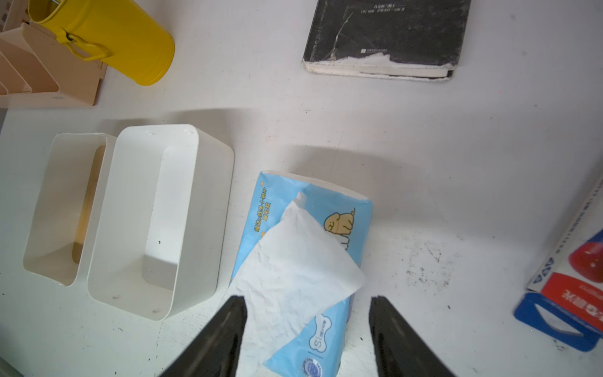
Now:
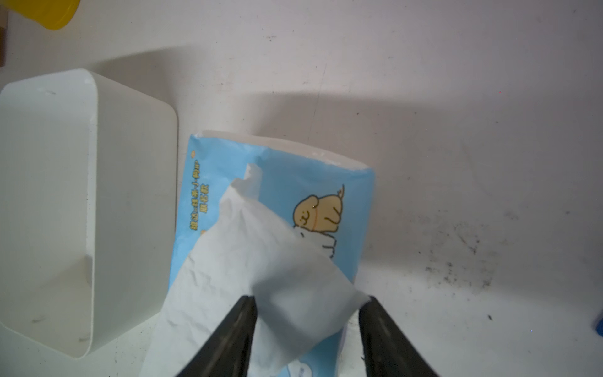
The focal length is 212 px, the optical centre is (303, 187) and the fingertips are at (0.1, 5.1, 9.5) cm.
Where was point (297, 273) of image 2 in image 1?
[325, 257]
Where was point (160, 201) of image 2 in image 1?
[219, 214]
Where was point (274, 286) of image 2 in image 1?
[312, 264]
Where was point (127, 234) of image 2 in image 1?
[200, 234]
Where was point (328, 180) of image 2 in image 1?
[345, 204]
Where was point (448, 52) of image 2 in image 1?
[421, 131]
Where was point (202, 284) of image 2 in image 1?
[263, 261]
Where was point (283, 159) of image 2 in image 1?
[319, 190]
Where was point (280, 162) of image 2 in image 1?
[317, 192]
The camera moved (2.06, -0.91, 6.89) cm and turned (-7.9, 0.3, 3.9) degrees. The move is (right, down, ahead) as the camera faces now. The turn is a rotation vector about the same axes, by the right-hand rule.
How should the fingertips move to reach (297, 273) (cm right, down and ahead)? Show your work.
Match in image 1: (325, 257)
Lens distortion: small
Without the rotation = (325, 257) rotated by (7.9, -0.3, -3.9) degrees = (327, 224)
Disparity in y = 224 - 273 = -49 px
Pixels from centre = 224 - 187 = 37 px
Depth = (focal length * move down - pixels from centre * move ahead) / disparity = (212 * (-0.91) - 37 * 6.89) / (-49) = (-192.92 - 254.93) / (-49) = -447.85 / (-49) = 9.1 cm
Right of the camera ~ -0.3 cm
Down from the camera ~ 3.5 cm
Offset = (right, down, depth) - fingertips = (-0.3, 3.5, 9.1) - (0.1, 5.1, 9.5) = (-0.4, -1.6, -0.4) cm
Is that point where the fingertips would close? maybe
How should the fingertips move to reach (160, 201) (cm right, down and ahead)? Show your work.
Match in image 1: (219, 214)
Lens distortion: small
Without the rotation = (219, 214) rotated by (7.9, -0.3, -3.9) degrees = (220, 190)
Disparity in x = 220 - 160 = 60 px
Pixels from centre = 220 - 303 = -83 px
Depth = (focal length * move right - pixels from centre * move ahead) / disparity = (212 * 2.06 - (-83) * 6.89) / 60 = (436.72 - (-571.87)) / 60 = 1008.59 / 60 = 16.8 cm
Right of the camera = (x - centre x) * depth / focal length = (160 - 303) * 16.8 / 212 = -11.3 cm
Down from the camera = (y - centre y) * depth / focal length = (201 - 187) * 16.8 / 212 = 1.1 cm
Offset = (right, down, depth) - fingertips = (-11.3, 1.1, 16.8) - (0.1, 5.1, 9.5) = (-11.4, -4.0, 7.3) cm
Is that point where the fingertips would close? no
